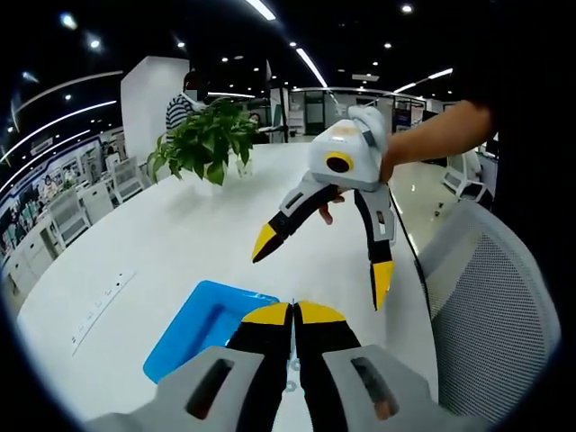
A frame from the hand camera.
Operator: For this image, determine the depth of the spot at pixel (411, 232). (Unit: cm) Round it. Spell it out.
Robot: One hundred seventy-three centimetres.
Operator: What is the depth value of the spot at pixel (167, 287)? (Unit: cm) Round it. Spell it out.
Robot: Twenty-eight centimetres.
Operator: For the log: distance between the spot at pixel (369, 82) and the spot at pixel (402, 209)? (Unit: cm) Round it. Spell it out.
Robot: Four hundred seventy-three centimetres.
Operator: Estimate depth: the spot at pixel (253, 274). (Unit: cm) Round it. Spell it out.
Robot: Thirty-two centimetres.
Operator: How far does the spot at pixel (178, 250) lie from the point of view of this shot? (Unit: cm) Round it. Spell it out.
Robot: Thirty-eight centimetres.
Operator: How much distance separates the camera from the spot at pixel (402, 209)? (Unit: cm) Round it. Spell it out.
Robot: Two hundred sixteen centimetres.
